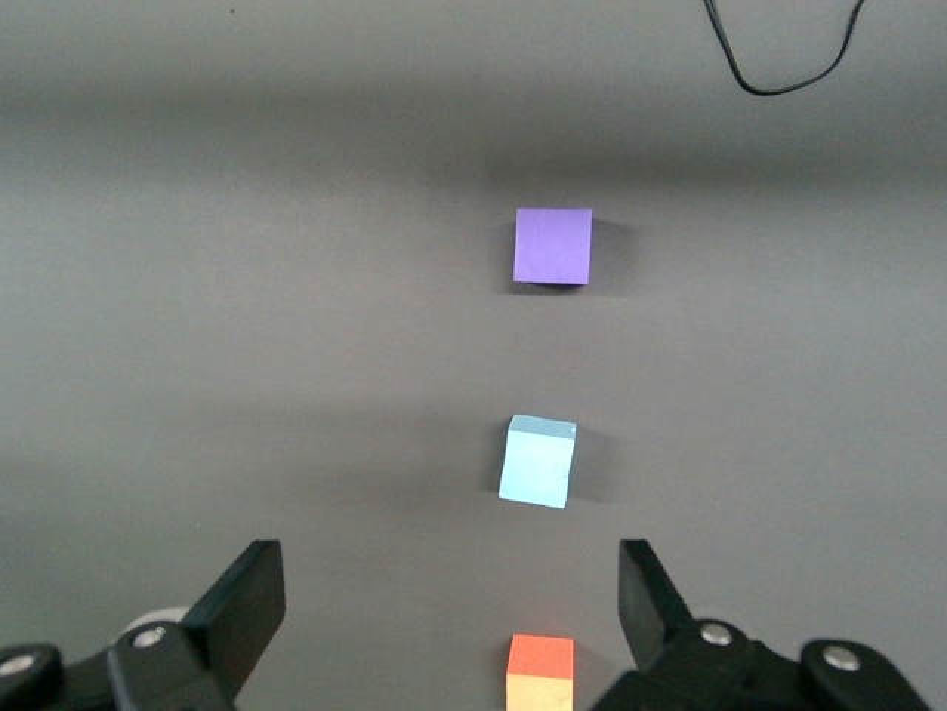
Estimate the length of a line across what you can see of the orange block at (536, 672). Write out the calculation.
Actual span ≈ 6.1 cm
Opposite edges: (507, 672), (573, 674)
Apparent span = √((573 - 507)² + (674 - 672)²) = 66 px
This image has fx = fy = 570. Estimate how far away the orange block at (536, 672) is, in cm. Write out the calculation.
Depth = focal length × actual span / apparent span = 570 × 6.1 / 66 = 52.7 cm
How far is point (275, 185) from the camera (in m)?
0.565
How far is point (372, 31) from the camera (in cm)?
53.1
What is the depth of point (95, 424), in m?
0.634
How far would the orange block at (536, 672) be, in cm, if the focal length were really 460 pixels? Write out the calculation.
Depth = focal length × actual span / apparent span = 460 × 6.1 / 66 = 42.5 cm
